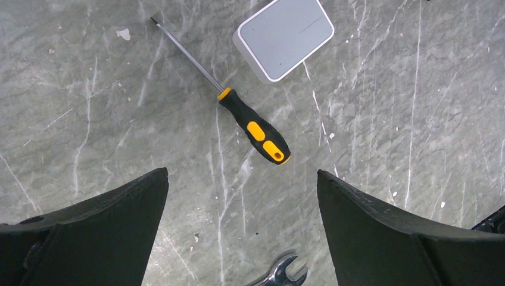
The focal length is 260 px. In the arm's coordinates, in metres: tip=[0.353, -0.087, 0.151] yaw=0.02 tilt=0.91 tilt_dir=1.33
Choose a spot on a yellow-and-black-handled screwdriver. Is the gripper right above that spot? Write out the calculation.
Yellow-and-black-handled screwdriver: pixel (265, 137)
Spot straight below the gripper: (205, 157)
Error right in the image ~ 0.059 m
Error up in the image ~ 0.023 m
Image right, in the arm's axes = (cos(yaw), sin(yaw)) = (cos(0.02), sin(0.02)) = (1.000, 0.020)
Image up, in the arm's axes = (-sin(yaw), cos(yaw)) = (-0.020, 1.000)
Move = error right * image right + error up * image up = 0.059 * (1.000, 0.020) + 0.023 * (-0.020, 1.000) = (0.059, 0.024) m
New position = tip + move = (0.353, -0.087) + (0.059, 0.024) = (0.412, -0.063) m
Distance to move = sqrt(0.059**2 + 0.024**2) = 0.064 m
Lined up (within 0.02 m)? 0.064 >= 0.02, so no
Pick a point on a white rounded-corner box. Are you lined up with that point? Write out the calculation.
White rounded-corner box: pixel (277, 38)
Spot straight below the gripper: (205, 157)
Error right in the image ~ 0.071 m
Error up in the image ~ 0.128 m
Image right, in the arm's axes = (cos(yaw), sin(yaw)) = (cos(0.02), sin(0.02)) = (1.000, 0.020)
Image up, in the arm's axes = (-sin(yaw), cos(yaw)) = (-0.020, 1.000)
Move = error right * image right + error up * image up = 0.071 * (1.000, 0.020) + 0.128 * (-0.020, 1.000) = (0.068, 0.129) m
New position = tip + move = (0.353, -0.087) + (0.068, 0.129) = (0.421, 0.042) m
Distance to move = sqrt(0.068**2 + 0.129**2) = 0.146 m
Lined up (within 0.02 m)? 0.146 >= 0.02, so no
